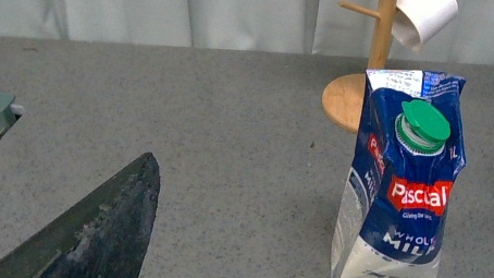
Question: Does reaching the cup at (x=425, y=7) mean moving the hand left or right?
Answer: right

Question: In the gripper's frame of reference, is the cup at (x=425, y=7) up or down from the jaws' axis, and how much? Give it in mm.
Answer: down 103 millimeters

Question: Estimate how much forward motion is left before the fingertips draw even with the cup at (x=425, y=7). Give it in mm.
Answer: 412 millimeters

